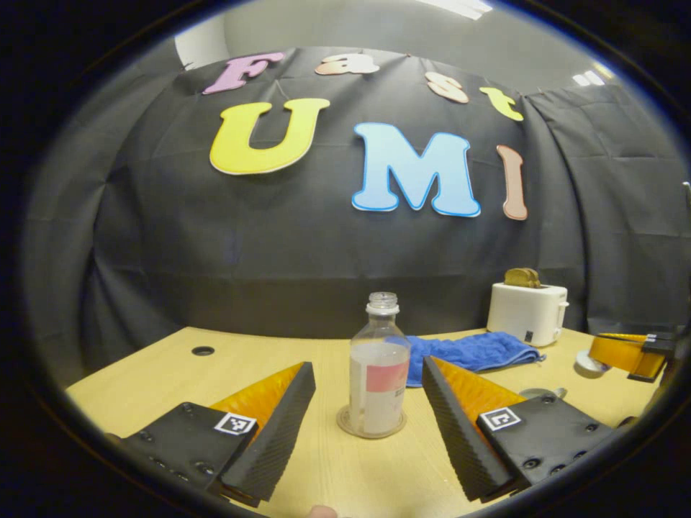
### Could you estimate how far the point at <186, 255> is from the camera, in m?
About 0.576 metres

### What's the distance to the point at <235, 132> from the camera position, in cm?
About 58.4 centimetres

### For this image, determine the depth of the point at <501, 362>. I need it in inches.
About 14.3 inches

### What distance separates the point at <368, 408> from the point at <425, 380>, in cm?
About 14.2 centimetres

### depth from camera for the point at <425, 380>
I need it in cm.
About 12.5 centimetres

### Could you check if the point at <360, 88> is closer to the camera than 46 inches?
Yes

